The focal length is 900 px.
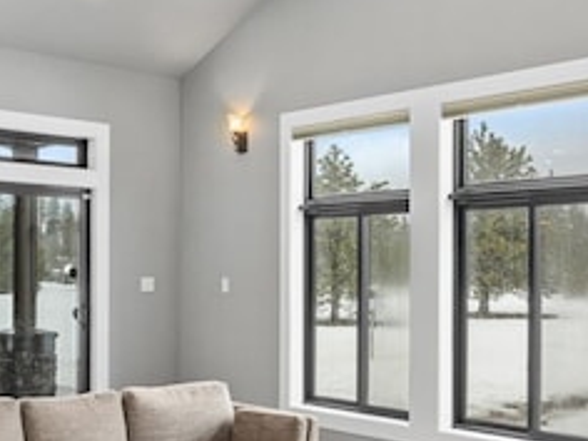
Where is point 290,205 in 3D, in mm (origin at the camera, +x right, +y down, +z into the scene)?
(-17, -106, 6781)

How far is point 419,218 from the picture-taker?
5802mm

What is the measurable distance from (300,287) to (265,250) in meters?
0.44

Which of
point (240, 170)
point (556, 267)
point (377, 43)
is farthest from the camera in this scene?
point (240, 170)

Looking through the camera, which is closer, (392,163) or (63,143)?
(392,163)

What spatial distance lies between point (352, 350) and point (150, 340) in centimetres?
202

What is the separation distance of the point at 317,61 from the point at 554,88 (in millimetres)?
2080

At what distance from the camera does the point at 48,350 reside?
7.17 metres

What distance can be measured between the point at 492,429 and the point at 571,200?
59.3 inches

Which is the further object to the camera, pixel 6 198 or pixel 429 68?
pixel 6 198

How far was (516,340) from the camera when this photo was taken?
17.8ft

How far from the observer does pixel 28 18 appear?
6.73 m

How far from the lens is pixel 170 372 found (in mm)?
7814

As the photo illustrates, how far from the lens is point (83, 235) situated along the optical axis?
24.4 ft

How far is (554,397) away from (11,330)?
4070mm

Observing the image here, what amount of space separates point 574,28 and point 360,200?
2003 mm

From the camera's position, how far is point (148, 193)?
773 cm

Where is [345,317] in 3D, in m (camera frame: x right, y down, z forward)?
(0.38, 0.71, 6.56)

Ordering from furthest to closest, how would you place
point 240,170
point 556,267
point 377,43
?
point 240,170, point 377,43, point 556,267

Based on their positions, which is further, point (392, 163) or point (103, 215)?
point (103, 215)

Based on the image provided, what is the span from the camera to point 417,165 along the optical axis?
19.1 feet

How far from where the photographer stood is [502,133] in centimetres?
554

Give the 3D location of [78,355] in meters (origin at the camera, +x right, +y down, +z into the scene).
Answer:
(-1.73, 1.09, 7.38)
